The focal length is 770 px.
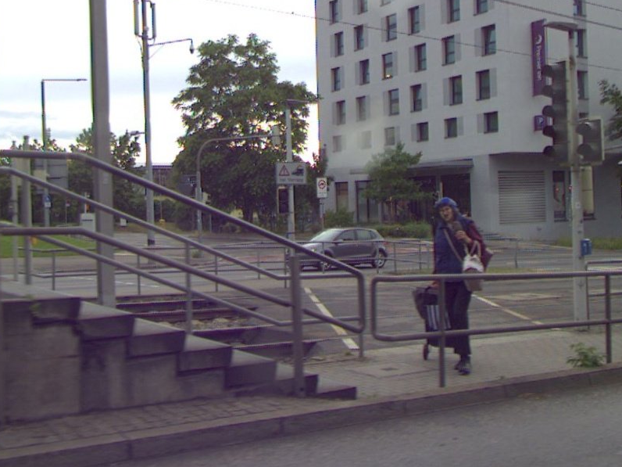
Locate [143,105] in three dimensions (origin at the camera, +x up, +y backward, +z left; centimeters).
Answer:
(487, -2996, 669)

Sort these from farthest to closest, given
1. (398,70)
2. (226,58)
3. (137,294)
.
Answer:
(398,70)
(226,58)
(137,294)

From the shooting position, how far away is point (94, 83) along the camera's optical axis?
10.7m

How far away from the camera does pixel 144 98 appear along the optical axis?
2989cm

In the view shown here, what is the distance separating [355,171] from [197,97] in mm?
17002

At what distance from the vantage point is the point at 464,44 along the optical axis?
5536cm

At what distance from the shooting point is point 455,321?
805 cm

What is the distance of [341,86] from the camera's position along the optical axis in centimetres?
6627

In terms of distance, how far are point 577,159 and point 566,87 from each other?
3.24 ft

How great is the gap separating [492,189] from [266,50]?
61.5ft

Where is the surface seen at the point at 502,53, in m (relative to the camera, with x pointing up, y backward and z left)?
(11.55, -52.93, -12.51)

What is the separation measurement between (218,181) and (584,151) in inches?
1760

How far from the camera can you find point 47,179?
6348mm

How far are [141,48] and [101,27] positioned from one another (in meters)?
19.7

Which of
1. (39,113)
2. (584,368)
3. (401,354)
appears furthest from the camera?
(39,113)

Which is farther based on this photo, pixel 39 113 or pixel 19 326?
pixel 39 113

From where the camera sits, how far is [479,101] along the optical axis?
54549 mm

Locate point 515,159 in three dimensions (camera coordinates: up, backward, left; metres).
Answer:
(5.10, -56.45, -14.16)

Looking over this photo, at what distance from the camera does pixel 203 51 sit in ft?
182

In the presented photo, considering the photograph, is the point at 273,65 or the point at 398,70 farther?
the point at 398,70

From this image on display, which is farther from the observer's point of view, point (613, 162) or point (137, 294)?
point (613, 162)

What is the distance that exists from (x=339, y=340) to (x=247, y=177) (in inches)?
1752

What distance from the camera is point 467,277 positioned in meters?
7.81
